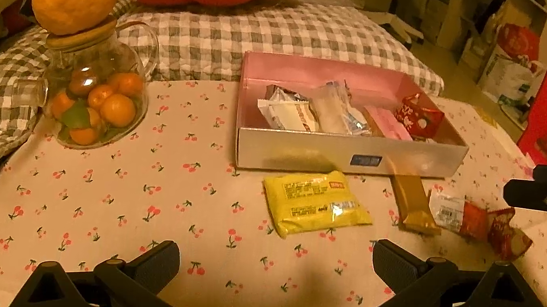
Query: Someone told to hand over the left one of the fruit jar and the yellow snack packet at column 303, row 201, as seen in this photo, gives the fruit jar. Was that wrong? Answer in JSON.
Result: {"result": "no"}
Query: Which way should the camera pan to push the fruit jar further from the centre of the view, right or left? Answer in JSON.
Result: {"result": "right"}
